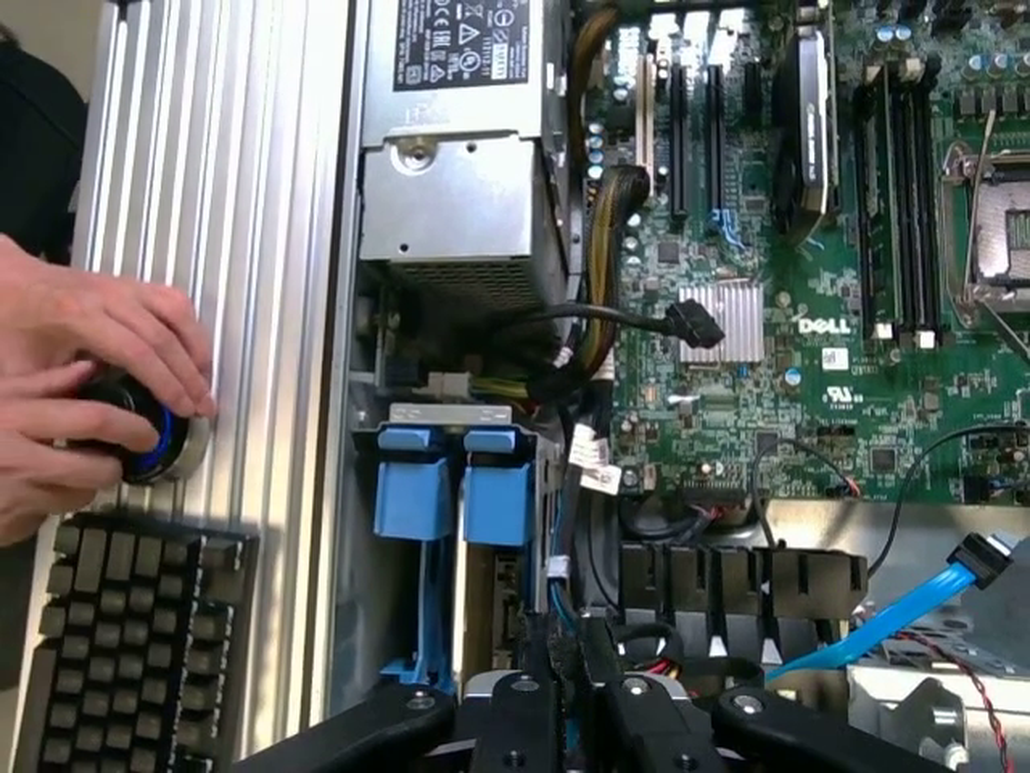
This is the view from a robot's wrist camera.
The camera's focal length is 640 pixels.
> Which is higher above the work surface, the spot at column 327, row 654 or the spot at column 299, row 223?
spot at column 327, row 654
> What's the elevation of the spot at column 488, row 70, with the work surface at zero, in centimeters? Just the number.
16.9
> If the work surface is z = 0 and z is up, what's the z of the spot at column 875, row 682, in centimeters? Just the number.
9.8
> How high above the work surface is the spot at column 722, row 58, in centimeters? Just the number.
2.1
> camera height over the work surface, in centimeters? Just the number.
37.5
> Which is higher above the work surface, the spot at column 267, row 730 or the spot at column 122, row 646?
spot at column 122, row 646
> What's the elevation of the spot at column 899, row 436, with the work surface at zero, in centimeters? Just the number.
1.6
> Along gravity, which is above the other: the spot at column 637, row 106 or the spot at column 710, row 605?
spot at column 710, row 605
